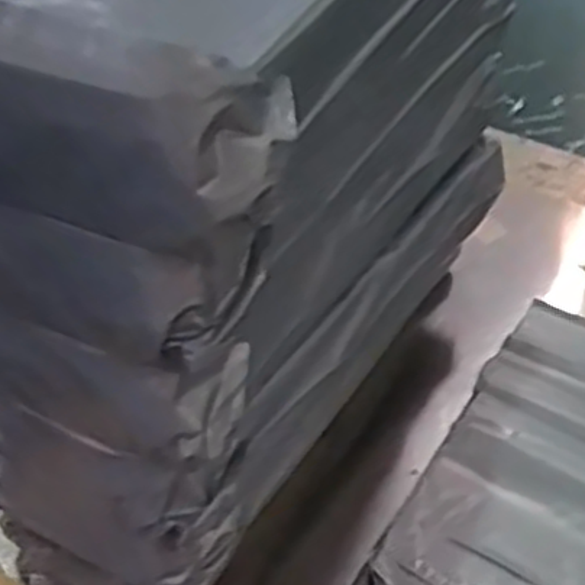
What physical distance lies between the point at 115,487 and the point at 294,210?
0.912ft

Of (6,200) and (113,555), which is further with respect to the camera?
(113,555)

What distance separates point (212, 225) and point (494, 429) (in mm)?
572

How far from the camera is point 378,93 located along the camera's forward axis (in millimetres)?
752

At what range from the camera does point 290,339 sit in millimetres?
810

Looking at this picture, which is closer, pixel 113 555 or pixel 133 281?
pixel 133 281

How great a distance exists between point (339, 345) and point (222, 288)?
31.4 centimetres

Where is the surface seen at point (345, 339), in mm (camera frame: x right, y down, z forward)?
(50, 45, 914)

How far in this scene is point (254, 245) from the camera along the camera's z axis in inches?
23.88

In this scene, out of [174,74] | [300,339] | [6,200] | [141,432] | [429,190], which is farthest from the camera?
[429,190]

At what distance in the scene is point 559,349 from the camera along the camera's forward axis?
115.0 cm

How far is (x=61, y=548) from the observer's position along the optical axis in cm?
92.4

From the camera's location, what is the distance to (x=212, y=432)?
27.06 inches

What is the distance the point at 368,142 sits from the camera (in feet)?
2.575

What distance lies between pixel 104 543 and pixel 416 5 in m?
0.552

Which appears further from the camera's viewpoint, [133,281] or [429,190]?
[429,190]

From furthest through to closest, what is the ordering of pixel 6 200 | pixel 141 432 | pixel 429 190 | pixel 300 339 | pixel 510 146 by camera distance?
pixel 510 146, pixel 429 190, pixel 300 339, pixel 141 432, pixel 6 200

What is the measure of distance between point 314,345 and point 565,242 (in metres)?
0.690

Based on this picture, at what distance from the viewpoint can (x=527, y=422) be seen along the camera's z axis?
103.2 cm

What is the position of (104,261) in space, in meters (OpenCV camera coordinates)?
(-0.116, -0.019, 0.609)

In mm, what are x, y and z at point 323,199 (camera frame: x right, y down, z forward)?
(23, -68, 713)

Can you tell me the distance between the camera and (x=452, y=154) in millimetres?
1053

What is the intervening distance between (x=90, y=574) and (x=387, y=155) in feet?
1.559
